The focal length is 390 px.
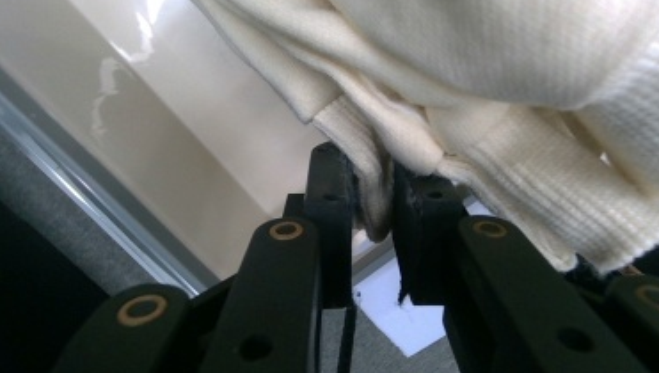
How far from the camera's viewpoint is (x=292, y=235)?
76 mm

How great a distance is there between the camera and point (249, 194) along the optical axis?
24.9 cm

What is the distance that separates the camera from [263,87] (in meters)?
0.228

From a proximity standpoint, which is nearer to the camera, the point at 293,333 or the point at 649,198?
the point at 293,333

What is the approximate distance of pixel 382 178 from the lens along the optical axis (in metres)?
0.104

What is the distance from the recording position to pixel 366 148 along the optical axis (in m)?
0.101

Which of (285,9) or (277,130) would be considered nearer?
(285,9)

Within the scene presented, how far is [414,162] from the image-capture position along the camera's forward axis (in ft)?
0.307

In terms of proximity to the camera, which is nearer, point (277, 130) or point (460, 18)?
point (460, 18)

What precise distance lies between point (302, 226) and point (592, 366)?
5.2 centimetres

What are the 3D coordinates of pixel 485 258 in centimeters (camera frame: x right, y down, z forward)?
(2.8, 1.3, 6.7)

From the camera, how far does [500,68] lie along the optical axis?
0.230 feet

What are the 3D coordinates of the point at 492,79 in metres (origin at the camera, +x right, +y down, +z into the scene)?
(0.031, -0.021, 0.073)

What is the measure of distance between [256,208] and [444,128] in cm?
17.7

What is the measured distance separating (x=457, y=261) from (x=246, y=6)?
0.074 metres

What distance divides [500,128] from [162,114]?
0.198m

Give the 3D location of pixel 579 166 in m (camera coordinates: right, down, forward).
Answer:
(0.053, -0.004, 0.079)

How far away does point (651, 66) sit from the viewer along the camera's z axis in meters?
0.059

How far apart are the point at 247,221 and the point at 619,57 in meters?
0.205

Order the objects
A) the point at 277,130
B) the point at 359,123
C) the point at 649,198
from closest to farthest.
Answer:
the point at 649,198 → the point at 359,123 → the point at 277,130

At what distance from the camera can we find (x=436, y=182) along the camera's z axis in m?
0.091

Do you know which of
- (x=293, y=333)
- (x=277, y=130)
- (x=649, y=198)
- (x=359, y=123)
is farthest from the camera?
(x=277, y=130)
